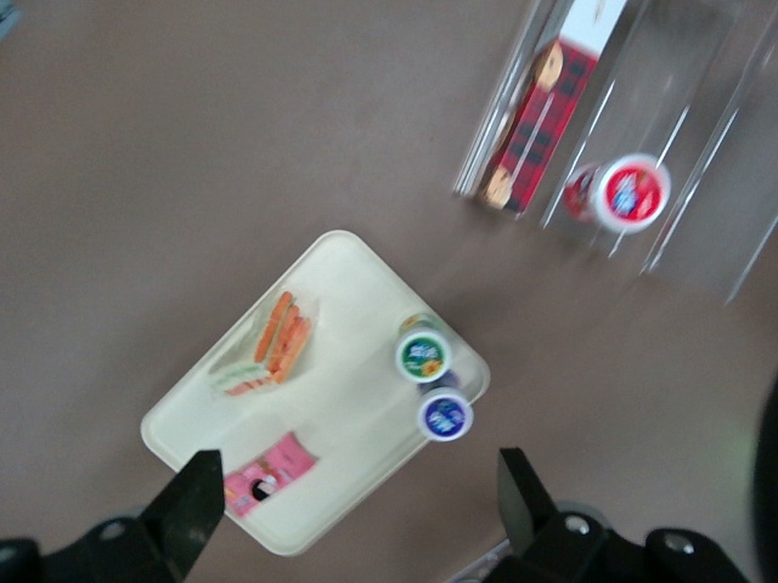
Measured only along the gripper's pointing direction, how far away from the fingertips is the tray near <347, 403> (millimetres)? 405 millimeters.
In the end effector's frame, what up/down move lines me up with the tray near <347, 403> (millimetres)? 137 millimeters down.
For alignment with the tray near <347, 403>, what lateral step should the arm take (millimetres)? 50 millimeters left.
